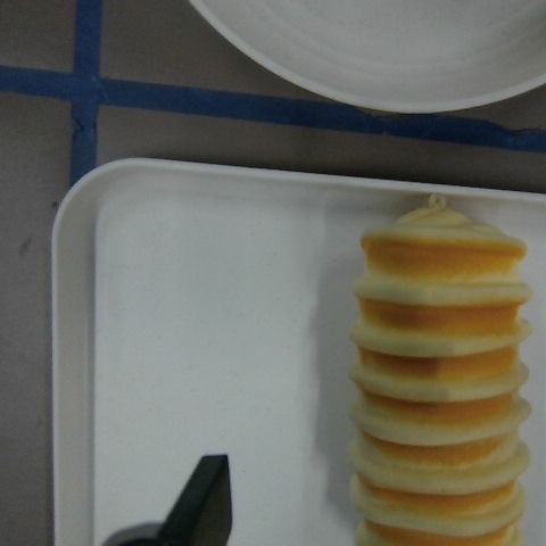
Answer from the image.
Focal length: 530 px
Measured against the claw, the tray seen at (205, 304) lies left.
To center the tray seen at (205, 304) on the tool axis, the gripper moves 2.8 inches to the left and 1.5 inches up.
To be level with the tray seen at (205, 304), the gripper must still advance 2.4 inches.
